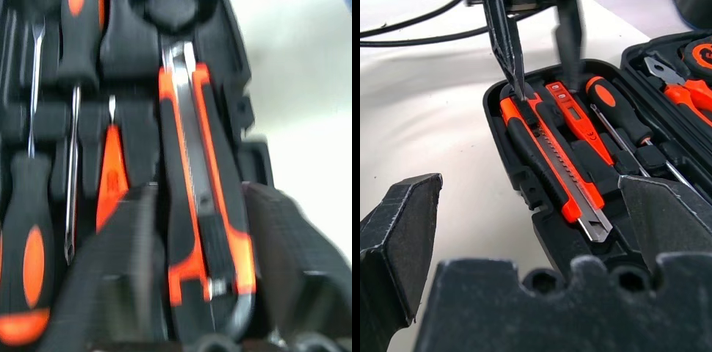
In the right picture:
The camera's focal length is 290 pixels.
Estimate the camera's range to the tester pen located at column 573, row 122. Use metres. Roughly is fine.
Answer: It's roughly 0.25 metres from the lens.
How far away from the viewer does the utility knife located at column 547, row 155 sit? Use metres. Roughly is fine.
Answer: Somewhere near 0.23 metres.
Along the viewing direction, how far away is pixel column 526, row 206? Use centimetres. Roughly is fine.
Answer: 23 centimetres, roughly.
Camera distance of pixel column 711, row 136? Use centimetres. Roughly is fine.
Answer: I'd say 24 centimetres.
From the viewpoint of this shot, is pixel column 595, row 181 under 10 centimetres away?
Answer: no
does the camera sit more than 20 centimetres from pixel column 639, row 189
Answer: no
